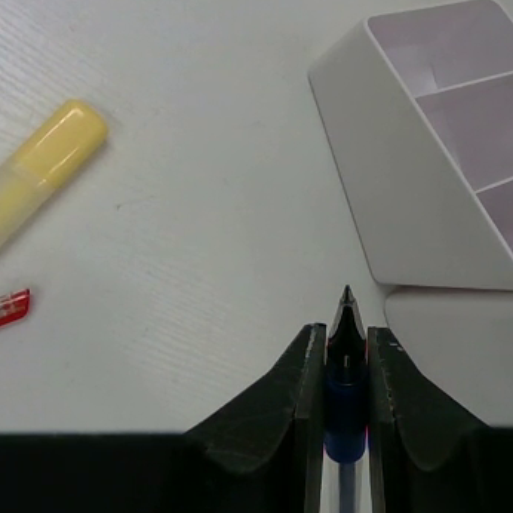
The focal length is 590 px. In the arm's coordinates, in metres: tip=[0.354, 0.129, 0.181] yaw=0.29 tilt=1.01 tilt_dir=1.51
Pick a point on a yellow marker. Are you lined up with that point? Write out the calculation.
Yellow marker: at (42, 166)
Going straight down, the gripper lands at: (187, 318)
Error right in the image ≈ -0.071 m
Error up in the image ≈ 0.070 m
Image right, in the arm's axes = (cos(yaw), sin(yaw)) = (cos(0.29), sin(0.29)) = (0.958, 0.286)
Image up, in the arm's axes = (-sin(yaw), cos(yaw)) = (-0.286, 0.958)
Move = error right × image right + error up × image up = -0.071 × (0.958, 0.286) + 0.070 × (-0.286, 0.958) = (-0.088, 0.047) m
Target = tip + move = (0.354, 0.129) + (-0.088, 0.047) = (0.266, 0.176) m
Distance to move = √((-0.088)² + 0.047²) = 0.100 m
Lined up (within 0.02 m)? 0.100 ≥ 0.02, so no
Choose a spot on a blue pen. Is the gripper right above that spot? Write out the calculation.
Blue pen: at (344, 384)
Going straight down, the gripper lands at: (187, 318)
Error right in the image ≈ -0.010 m (measured parallel to the ground, though from here the point appears right of the landing spot)
Error up in the image ≈ -0.009 m
Image right, in the arm's axes = (cos(yaw), sin(yaw)) = (cos(0.29), sin(0.29)) = (0.958, 0.286)
Image up, in the arm's axes = (-sin(yaw), cos(yaw)) = (-0.286, 0.958)
Move = error right × image right + error up × image up = -0.010 × (0.958, 0.286) + (-0.009) × (-0.286, 0.958) = (-0.007, -0.011) m
Target = tip + move = (0.354, 0.129) + (-0.007, -0.011) = (0.347, 0.118) m
Distance to move = √((-0.007)² + (-0.011)²) = 0.013 m
Lined up (within 0.02 m)? 0.013 < 0.02, so yes
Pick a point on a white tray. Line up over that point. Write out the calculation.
White tray: at (433, 92)
Going straight down, the gripper lands at: (187, 318)
Error right in the image ≈ 0.092 m
Error up in the image ≈ 0.107 m
Image right, in the arm's axes = (cos(yaw), sin(yaw)) = (cos(0.29), sin(0.29)) = (0.958, 0.286)
Image up, in the arm's axes = (-sin(yaw), cos(yaw)) = (-0.286, 0.958)
Move = error right × image right + error up × image up = 0.092 × (0.958, 0.286) + 0.107 × (-0.286, 0.958) = (0.058, 0.129) m
Target = tip + move = (0.354, 0.129) + (0.058, 0.129) = (0.412, 0.258) m
Distance to move = √(0.058² + 0.129²) = 0.141 m
Lined up to begin with (within 0.02 m)? 0.141 ≥ 0.02, so no
